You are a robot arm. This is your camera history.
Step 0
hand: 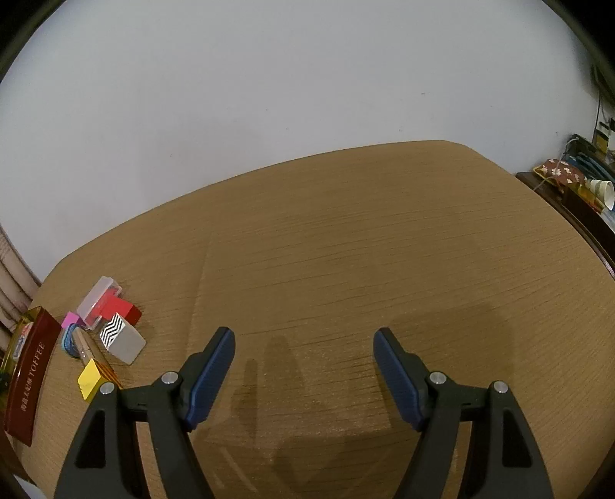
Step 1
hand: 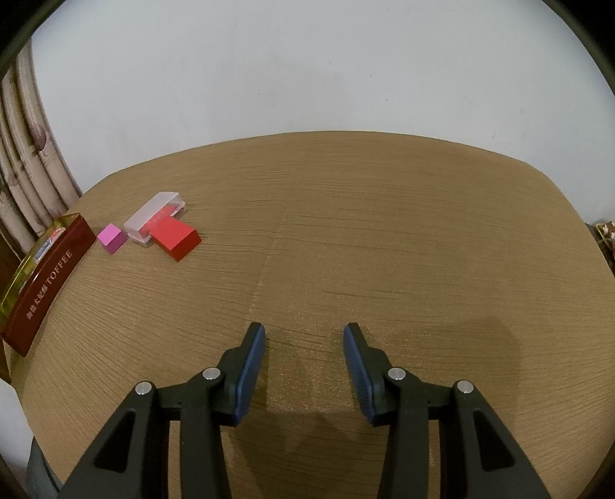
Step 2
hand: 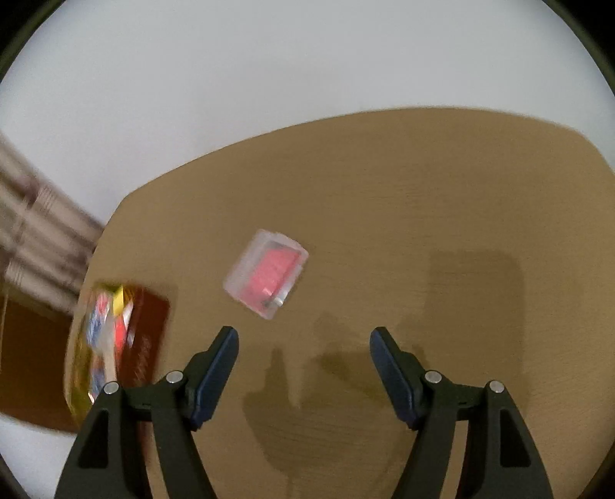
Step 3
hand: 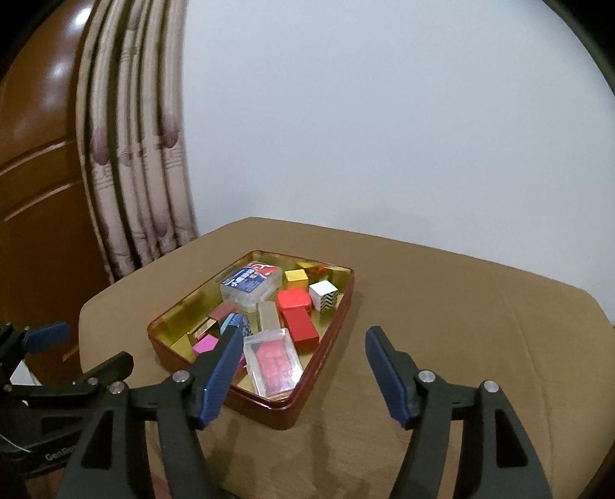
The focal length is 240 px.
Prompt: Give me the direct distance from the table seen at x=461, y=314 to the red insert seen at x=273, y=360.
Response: 0.301 m.

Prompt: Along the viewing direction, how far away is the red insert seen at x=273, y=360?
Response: 0.227 m.

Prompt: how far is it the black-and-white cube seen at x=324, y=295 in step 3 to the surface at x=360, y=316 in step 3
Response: 0.062 m.

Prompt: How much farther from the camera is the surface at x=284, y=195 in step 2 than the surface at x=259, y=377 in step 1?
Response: 0.159 m.

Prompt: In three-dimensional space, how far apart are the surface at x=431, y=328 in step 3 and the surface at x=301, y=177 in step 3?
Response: 0.524 m.

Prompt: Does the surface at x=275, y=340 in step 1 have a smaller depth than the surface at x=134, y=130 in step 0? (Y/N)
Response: Y.

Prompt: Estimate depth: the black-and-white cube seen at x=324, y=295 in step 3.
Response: 0.324 m.

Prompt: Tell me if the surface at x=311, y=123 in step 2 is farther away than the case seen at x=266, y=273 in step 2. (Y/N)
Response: Y.

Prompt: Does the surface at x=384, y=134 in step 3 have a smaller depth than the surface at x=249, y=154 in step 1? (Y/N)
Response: N.

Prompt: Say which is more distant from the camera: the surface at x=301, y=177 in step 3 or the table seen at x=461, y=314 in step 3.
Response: The surface at x=301, y=177 in step 3.

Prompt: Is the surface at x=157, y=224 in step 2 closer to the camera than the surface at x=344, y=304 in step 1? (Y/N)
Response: N.

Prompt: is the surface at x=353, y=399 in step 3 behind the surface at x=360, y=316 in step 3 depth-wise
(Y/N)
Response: N.

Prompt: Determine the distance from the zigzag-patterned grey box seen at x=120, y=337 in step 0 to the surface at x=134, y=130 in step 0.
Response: 0.396 m.

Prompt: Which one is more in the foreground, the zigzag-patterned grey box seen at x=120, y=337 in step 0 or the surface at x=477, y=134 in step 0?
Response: The zigzag-patterned grey box seen at x=120, y=337 in step 0.

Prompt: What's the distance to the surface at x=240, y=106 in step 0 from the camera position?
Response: 0.330 m.

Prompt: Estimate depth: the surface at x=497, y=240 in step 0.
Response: 0.158 m.

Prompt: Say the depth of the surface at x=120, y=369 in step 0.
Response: 0.152 m.

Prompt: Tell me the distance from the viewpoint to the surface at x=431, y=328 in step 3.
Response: 0.295 m.

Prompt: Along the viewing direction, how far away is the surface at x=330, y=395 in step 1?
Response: 0.108 m.

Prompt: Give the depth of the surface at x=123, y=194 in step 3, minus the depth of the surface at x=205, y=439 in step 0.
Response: 0.539 m.

